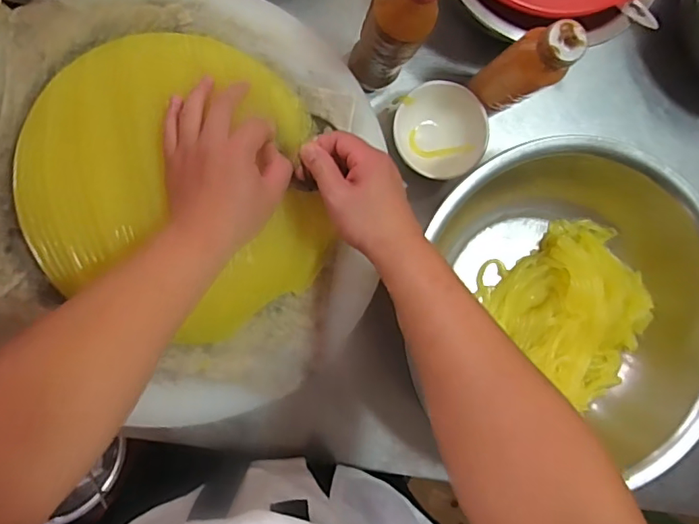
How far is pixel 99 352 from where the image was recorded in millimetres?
335

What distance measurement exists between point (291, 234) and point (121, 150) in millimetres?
179

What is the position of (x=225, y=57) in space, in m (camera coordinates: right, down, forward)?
(-0.123, -0.203, 0.497)

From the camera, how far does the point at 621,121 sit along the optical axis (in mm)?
672

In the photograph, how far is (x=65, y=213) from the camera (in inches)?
18.43

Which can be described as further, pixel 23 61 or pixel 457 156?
pixel 457 156

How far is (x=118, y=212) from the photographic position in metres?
0.478

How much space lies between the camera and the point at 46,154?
1.525 feet

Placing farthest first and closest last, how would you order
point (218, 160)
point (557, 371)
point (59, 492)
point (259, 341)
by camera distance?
point (557, 371)
point (259, 341)
point (218, 160)
point (59, 492)

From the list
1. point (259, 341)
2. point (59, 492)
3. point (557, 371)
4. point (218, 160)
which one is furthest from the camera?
point (557, 371)

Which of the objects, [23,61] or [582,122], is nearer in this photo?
[23,61]

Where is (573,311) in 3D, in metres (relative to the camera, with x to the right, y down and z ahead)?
(0.272, 0.059, 0.621)

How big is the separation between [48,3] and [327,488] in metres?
0.573

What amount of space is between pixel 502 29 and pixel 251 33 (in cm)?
27.4

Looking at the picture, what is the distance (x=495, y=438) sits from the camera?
33.8 centimetres

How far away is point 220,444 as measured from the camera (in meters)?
0.626

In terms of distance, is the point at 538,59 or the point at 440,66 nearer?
the point at 538,59

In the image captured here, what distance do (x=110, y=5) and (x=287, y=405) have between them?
487mm

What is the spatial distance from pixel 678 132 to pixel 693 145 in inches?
1.14

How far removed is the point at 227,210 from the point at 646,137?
57.1 cm

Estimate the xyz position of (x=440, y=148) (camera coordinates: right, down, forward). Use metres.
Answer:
(0.110, -0.139, 0.612)

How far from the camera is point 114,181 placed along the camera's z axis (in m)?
0.472

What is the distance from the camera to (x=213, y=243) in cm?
43.6
